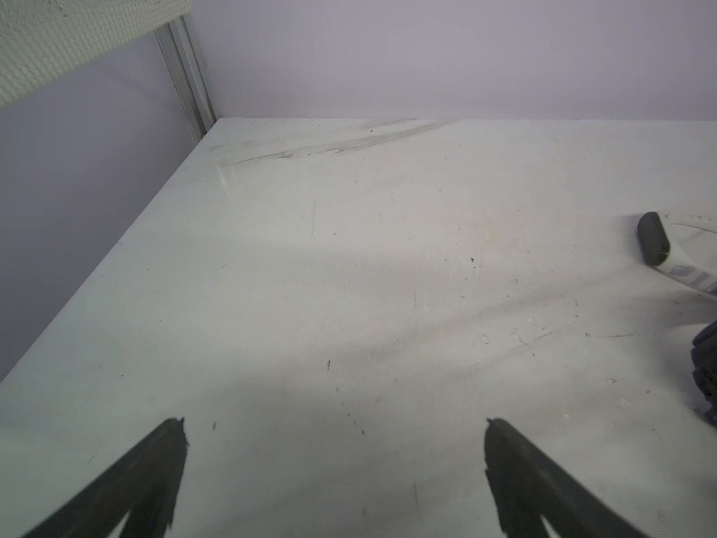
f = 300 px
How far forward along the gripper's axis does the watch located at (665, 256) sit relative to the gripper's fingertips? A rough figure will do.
approx. 12 cm
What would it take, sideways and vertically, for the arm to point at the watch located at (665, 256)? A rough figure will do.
22 cm to the right, 0 cm up
